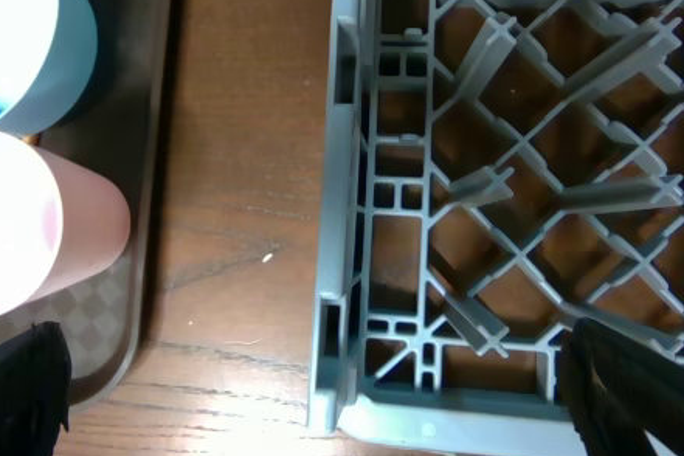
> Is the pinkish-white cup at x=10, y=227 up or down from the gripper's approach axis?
down
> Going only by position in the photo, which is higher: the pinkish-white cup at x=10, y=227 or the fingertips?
the pinkish-white cup at x=10, y=227
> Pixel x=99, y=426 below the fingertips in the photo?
yes
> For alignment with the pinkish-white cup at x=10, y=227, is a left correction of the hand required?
yes
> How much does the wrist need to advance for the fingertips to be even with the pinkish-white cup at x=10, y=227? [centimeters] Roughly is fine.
15
